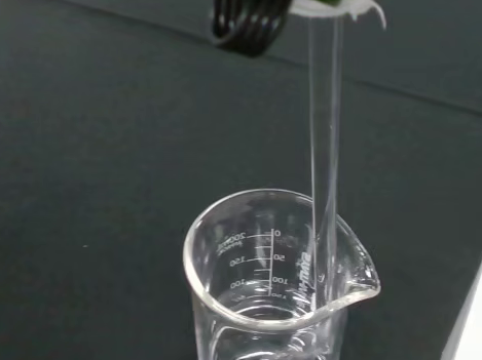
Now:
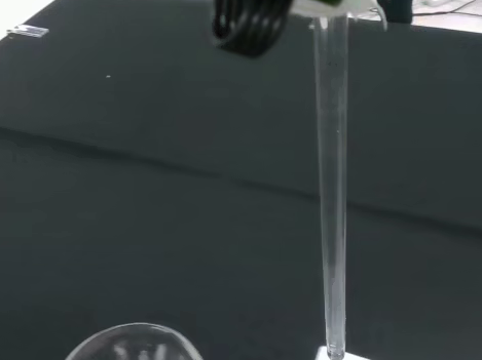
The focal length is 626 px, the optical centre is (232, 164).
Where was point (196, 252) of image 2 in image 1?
[310, 150]
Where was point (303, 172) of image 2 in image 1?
[429, 79]
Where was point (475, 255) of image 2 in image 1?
out of view
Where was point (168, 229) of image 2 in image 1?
[278, 124]
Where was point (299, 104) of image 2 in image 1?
[423, 10]
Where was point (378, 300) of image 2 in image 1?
out of view
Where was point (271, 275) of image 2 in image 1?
[395, 180]
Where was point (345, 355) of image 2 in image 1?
out of view
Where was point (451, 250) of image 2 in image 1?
out of view
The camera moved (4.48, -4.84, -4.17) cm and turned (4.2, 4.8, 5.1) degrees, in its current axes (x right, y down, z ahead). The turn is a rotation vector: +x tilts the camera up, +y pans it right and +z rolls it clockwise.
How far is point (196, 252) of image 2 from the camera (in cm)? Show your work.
Match in image 1: (310, 150)
Lens distortion: small
Corrected for the turn = (310, 150) rotated by (-4.2, -4.8, -5.1) degrees = (258, 191)
Shift in x = 258 - 196 = 62 px
Pixels from centre = 258 - 232 = 26 px
Depth = (focal length * move right - pixels from centre * move ahead) / shift = (626 * 4.48 - 26 * (-4.17)) / 62 = (2804.48 - (-108.42)) / 62 = 2912.9 / 62 = 47.0 cm
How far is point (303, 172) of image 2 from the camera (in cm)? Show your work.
Match in image 1: (429, 79)
Lens distortion: small
Corrected for the turn = (429, 79) rotated by (-4.2, -4.8, -5.1) degrees = (365, 112)
Shift in x = 365 - 303 = 62 px
Pixels from centre = 365 - 232 = 133 px
Depth = (focal length * move right - pixels from centre * move ahead) / shift = (626 * 4.48 - 133 * (-4.17)) / 62 = (2804.48 - (-554.61)) / 62 = 3359.09 / 62 = 54.2 cm
